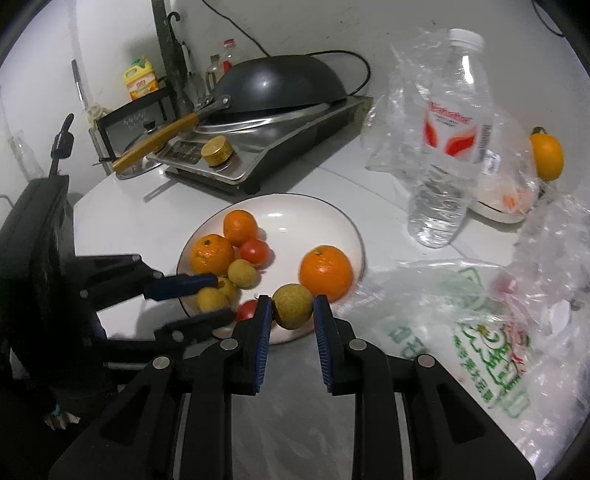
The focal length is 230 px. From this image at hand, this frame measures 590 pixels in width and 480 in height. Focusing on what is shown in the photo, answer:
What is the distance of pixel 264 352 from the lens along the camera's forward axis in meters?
0.082

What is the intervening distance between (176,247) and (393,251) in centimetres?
26.5

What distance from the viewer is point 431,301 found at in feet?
0.538

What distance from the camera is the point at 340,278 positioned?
0.166 metres

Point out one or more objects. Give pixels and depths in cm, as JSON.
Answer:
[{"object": "bottle", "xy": [447, 155], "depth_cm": 15.0}, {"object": "plate", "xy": [332, 210], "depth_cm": 23.3}, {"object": "yellow-brown fruit", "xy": [292, 305], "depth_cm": 11.5}]

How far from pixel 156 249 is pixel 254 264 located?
166 mm

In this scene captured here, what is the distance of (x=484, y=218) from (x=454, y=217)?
0.402 ft

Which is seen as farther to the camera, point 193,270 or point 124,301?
point 193,270

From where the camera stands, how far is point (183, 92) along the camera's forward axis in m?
0.786

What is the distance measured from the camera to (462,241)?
220 millimetres

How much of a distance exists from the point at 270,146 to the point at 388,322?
229 millimetres

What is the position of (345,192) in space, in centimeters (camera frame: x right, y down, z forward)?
(7.5, -6.7, 30.6)

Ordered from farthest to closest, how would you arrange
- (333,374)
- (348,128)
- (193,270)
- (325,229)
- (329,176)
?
(348,128) → (329,176) → (325,229) → (193,270) → (333,374)

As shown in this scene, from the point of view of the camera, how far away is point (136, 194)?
1.344 feet

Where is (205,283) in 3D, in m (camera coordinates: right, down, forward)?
(-0.067, 0.033, 0.168)

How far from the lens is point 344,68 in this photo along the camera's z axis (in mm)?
443

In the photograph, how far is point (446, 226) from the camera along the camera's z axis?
198 mm

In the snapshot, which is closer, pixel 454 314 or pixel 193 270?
pixel 454 314
